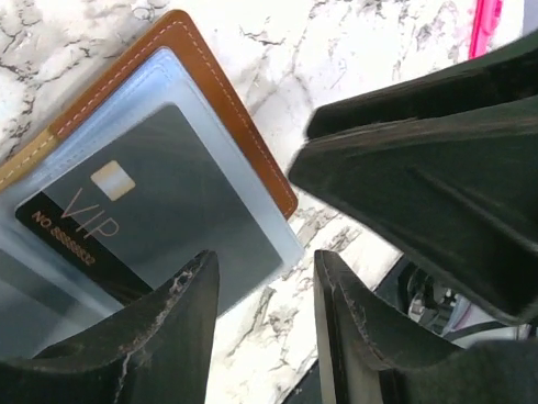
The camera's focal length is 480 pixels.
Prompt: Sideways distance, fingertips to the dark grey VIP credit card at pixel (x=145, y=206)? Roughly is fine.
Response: Roughly 4 centimetres to the left for the dark grey VIP credit card at pixel (x=145, y=206).

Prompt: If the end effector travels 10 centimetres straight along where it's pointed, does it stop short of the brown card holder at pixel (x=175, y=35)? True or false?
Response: false

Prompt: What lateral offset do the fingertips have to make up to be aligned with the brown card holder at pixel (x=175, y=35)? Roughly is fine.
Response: Looks like 3 centimetres to the left.

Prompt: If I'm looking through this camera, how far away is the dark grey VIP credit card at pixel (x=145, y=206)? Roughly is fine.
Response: The dark grey VIP credit card at pixel (x=145, y=206) sits about 15 centimetres away.

